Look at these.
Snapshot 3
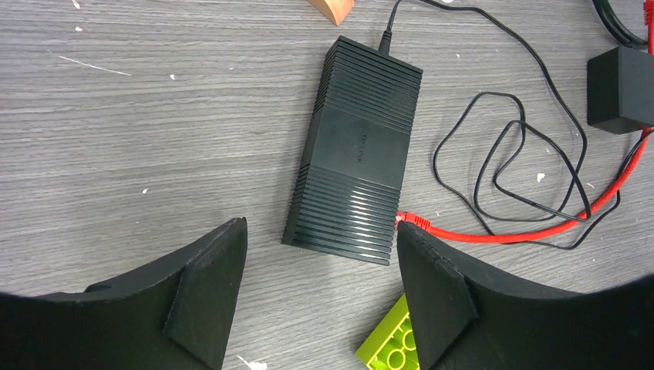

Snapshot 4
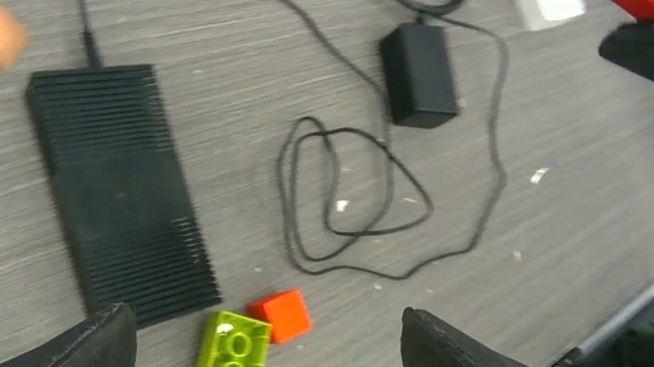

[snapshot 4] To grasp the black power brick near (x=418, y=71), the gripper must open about 5.1 centimeters.
